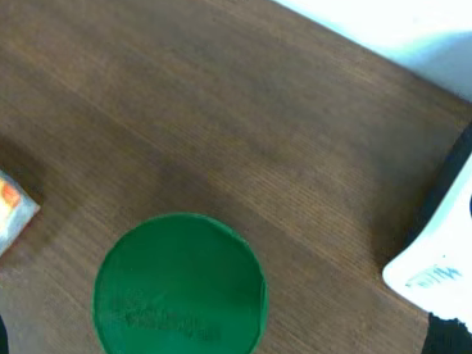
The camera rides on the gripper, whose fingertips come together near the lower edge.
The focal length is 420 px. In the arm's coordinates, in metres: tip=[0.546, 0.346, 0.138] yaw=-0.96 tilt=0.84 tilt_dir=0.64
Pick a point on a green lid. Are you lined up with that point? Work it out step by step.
Green lid: at (180, 291)
Spot straight below the gripper: (209, 352)
Error right in the picture ≈ -0.011 m
Error up in the picture ≈ 0.021 m
Picture right, in the arm's axes = (cos(yaw), sin(yaw)) = (cos(-0.96), sin(-0.96)) = (0.574, -0.819)
Picture up, in the arm's axes = (-sin(yaw), cos(yaw)) = (0.819, 0.574)
Move = error right * picture right + error up * picture up = -0.011 * (0.574, -0.819) + 0.021 * (0.819, 0.574) = (0.011, 0.021) m
Goal = tip + move = (0.546, 0.346) + (0.011, 0.021) = (0.557, 0.367) m
Distance to move = sqrt(0.011^2 + 0.021^2) = 0.024 m
Lined up (within 0.02 m)? 0.024 >= 0.02, so no
